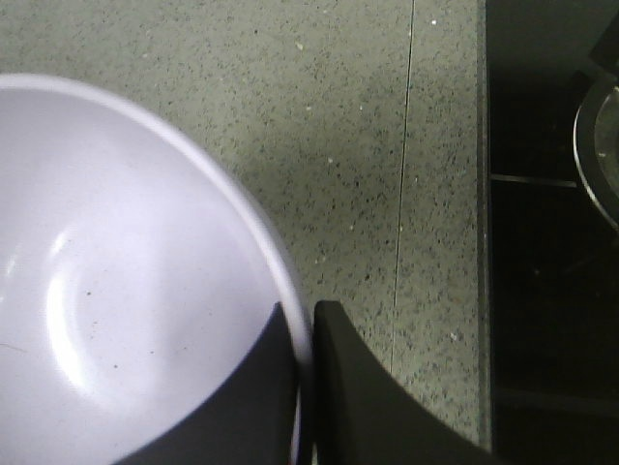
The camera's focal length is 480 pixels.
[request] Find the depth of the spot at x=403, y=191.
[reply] 0.340 m
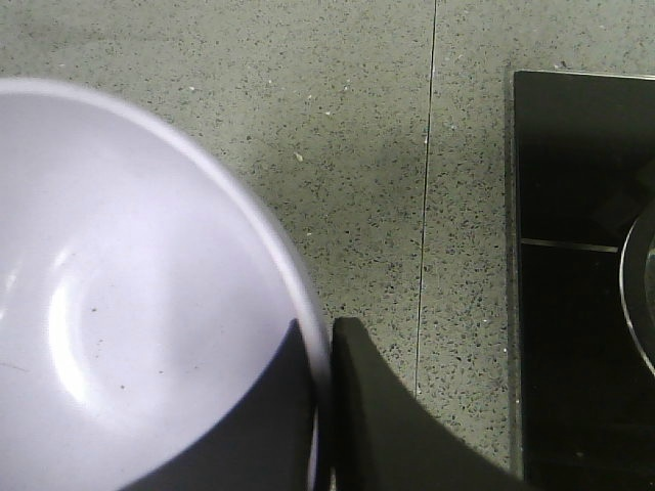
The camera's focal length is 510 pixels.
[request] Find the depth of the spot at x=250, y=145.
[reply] 0.371 m
